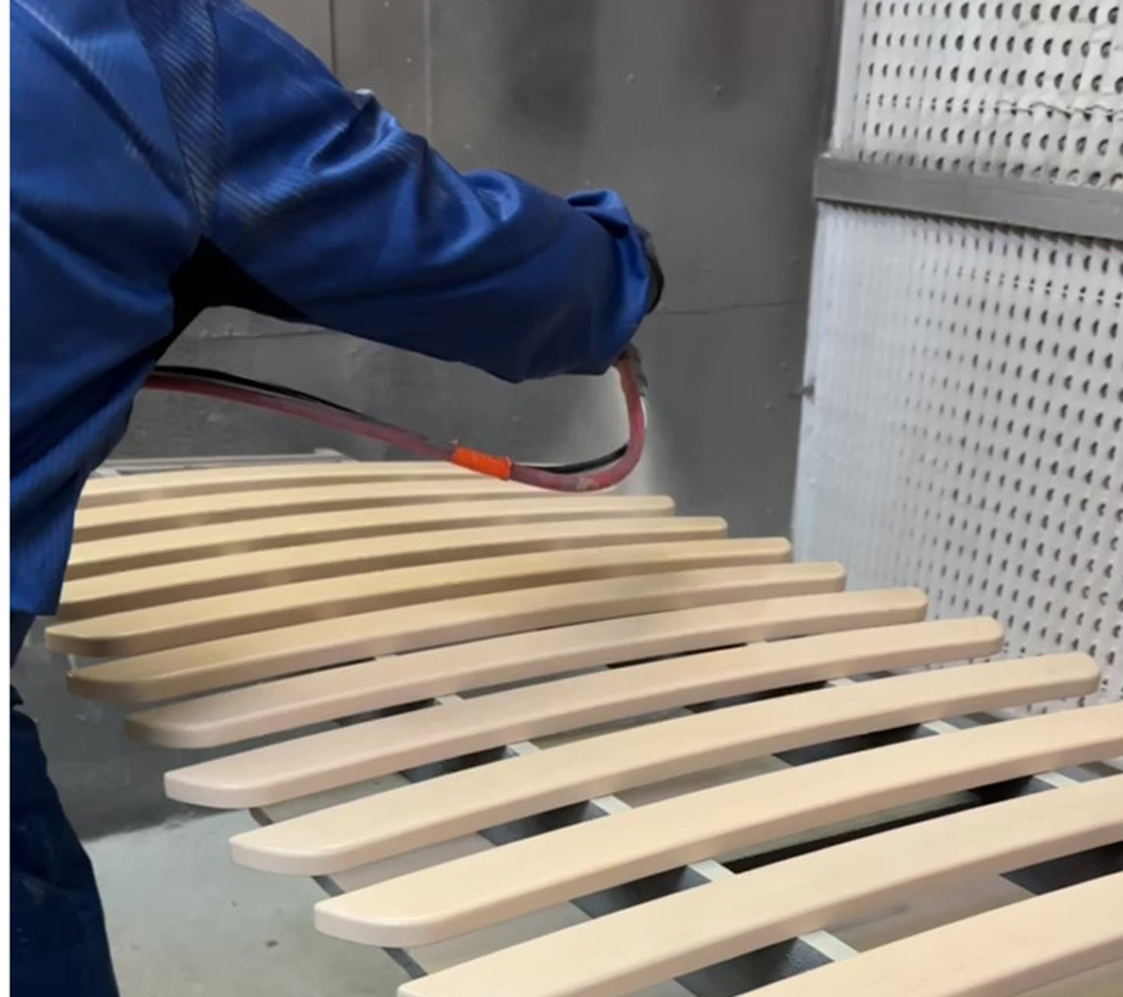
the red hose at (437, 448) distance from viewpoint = 2.68m
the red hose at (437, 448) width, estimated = 0.02m
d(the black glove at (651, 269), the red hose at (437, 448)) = 0.40m
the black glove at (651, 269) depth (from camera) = 2.48m
